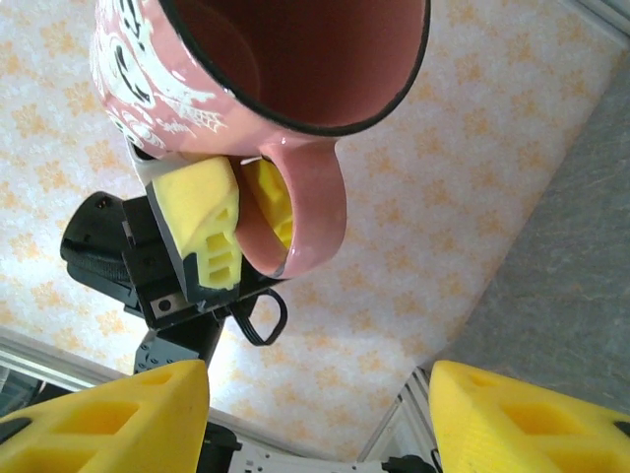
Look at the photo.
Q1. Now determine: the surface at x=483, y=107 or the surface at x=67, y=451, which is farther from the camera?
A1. the surface at x=483, y=107

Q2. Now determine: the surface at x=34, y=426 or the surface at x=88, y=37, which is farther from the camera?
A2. the surface at x=88, y=37

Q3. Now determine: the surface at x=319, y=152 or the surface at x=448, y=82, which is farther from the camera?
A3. the surface at x=448, y=82

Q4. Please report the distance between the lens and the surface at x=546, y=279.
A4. 584 mm

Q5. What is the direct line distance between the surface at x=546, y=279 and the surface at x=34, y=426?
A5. 656 mm

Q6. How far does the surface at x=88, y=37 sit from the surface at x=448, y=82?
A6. 602 mm

